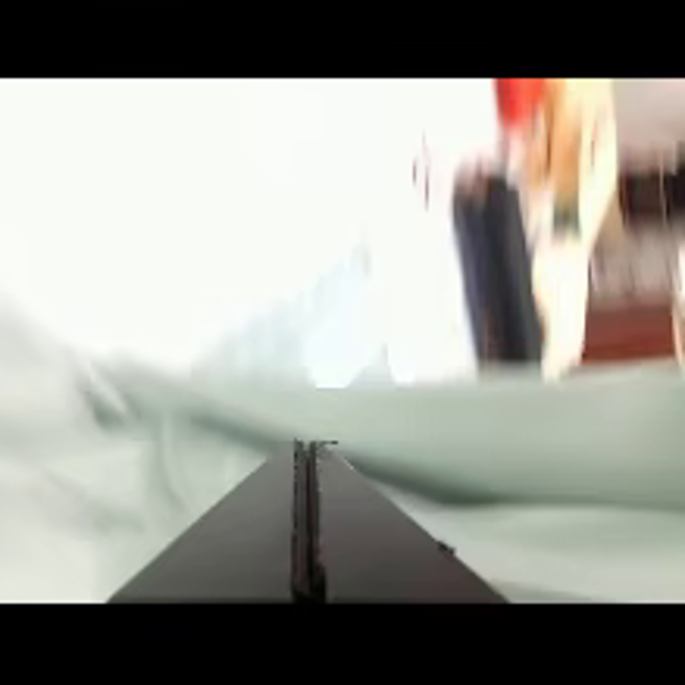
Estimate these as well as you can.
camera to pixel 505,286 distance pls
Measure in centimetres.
Roughly 90.6 cm.
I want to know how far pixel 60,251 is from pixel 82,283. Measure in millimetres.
Roughly 19 mm.
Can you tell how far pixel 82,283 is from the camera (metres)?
Roughly 0.357 m.
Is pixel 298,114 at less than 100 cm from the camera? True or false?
True.
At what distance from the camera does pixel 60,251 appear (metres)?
Roughly 0.345 m.
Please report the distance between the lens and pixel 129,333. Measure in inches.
Roughly 15.2 in.
